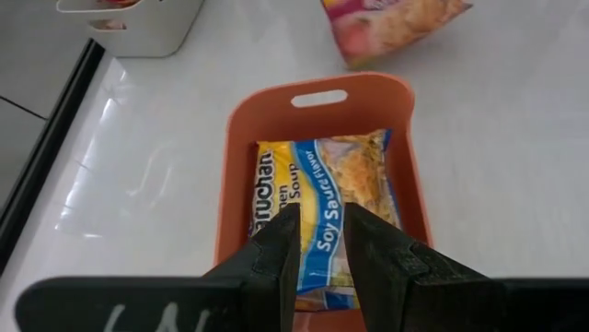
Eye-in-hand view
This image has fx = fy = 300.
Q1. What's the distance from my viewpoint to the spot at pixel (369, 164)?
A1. It's 207 millimeters away.

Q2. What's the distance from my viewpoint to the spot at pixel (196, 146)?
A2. It's 335 millimeters away.

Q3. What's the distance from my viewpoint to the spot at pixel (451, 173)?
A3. It's 260 millimeters away.

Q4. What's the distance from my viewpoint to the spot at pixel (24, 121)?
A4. It's 1698 millimeters away.

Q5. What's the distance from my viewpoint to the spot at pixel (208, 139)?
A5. It's 335 millimeters away.

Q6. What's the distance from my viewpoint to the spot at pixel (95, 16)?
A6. It's 363 millimeters away.

